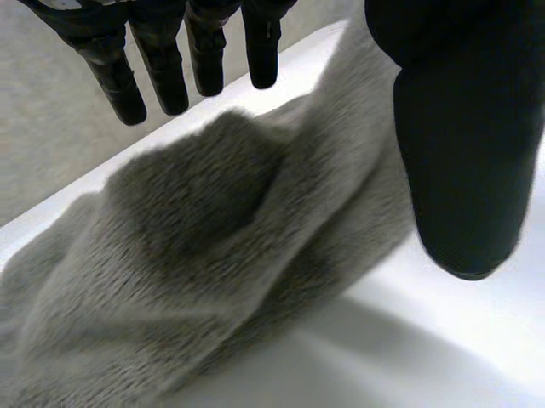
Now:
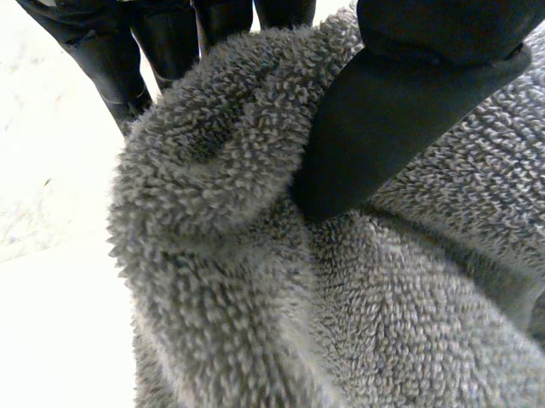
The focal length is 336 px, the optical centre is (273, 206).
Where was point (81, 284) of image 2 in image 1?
[38, 226]
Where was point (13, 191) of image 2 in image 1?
out of view
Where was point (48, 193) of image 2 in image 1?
out of view
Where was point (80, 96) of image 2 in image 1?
out of view
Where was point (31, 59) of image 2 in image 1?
out of view
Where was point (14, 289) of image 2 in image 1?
out of view
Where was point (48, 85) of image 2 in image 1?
out of view
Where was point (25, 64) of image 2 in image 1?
out of view
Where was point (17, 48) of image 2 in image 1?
out of view
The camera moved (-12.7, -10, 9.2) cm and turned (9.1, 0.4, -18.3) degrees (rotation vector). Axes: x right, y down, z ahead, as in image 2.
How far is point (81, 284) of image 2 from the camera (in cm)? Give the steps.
Same point in image 1: (38, 226)
Lens distortion: small
Without the rotation = (38, 226) rotated by (-9.1, -0.4, 18.3) degrees = (31, 203)
Disparity in y = 203 - 284 = -81 px
Pixels from centre = 203 - 206 = -3 px
Depth = (focal length · move down - pixels from centre · move ahead) / disparity = (336 · (-10) - (-3) · 9.2) / (-81) = (-3360 - (-27.6)) / (-81) = -3332.4 / (-81) = 41.1 cm
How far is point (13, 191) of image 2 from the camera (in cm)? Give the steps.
Same point in image 1: out of view, so can't triangulate
Depth by eye ≈ 47.0 cm
